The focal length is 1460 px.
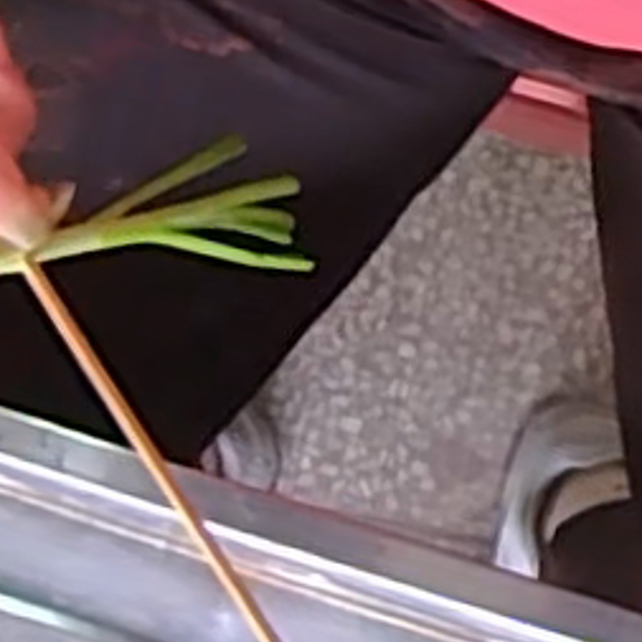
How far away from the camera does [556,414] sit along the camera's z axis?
86.8cm

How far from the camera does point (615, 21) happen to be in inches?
14.01

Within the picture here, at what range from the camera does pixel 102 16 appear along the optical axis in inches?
15.09

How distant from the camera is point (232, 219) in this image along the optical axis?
336 mm

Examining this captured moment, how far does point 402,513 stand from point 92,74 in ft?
1.862

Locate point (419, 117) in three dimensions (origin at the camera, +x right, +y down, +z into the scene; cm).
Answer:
(2.9, -5.9, 42.5)

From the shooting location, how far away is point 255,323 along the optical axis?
447 mm

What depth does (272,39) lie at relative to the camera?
38.9cm

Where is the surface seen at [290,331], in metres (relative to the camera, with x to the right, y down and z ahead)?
(-0.009, 0.003, 0.458)

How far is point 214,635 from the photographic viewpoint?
1.345 feet

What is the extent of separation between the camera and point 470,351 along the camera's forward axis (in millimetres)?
932

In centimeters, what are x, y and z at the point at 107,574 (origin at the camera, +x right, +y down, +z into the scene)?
(-5.8, 6.9, 40.9)

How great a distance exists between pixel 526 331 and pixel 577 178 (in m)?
0.107

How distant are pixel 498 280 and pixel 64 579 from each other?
0.565 metres

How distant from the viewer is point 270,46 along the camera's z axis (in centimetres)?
39.0
